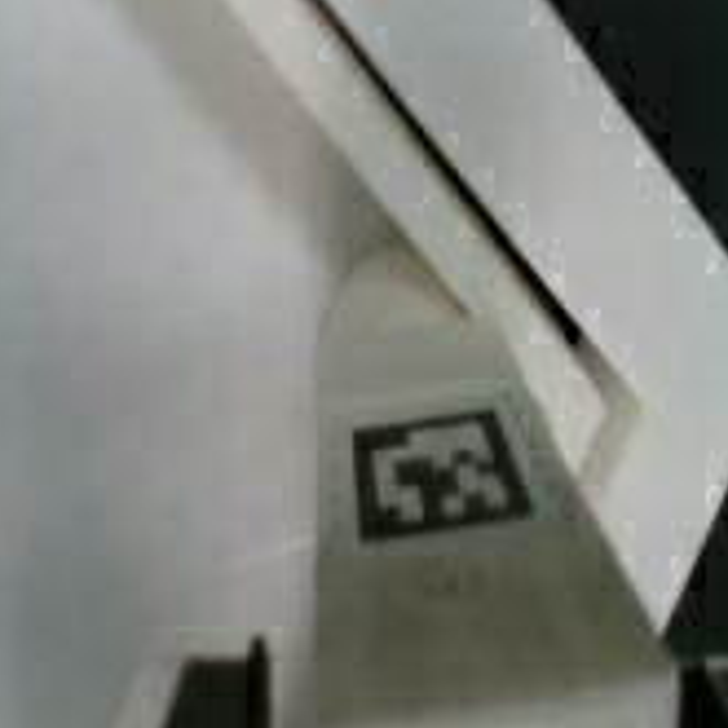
Prompt: Camera-to-spot at pixel <641, 469> range in inches? Round it. Return JSON.
Response: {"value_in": 5}

Prompt: How far is the spot at pixel <19, 500> from where the picture was taken in inches? Round it. Return JSON.
Response: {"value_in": 6}

Prompt: Which is nearer to the camera, would you say: the spot at pixel <112, 196> or the spot at pixel <491, 359>? Return JSON.
Response: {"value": "spot at pixel <491, 359>"}

Prompt: how far away is the spot at pixel <24, 333> from the camera in this shot
(in inches) Round it. Return JSON.
Response: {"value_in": 6}

Prompt: What is the distance between the spot at pixel <24, 333> and the spot at pixel <112, 196>, measured point to point in inches? Round it. Return JSON.
Response: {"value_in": 1}

Prompt: What depth would a depth sensor at the camera report for the spot at pixel <174, 81> in inches? Round it. Return JSON.
Response: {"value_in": 5}

Prompt: Tell me the distance from the camera to the spot at pixel <641, 461>. (in inches) Round it. Return JSON.
Response: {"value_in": 5}

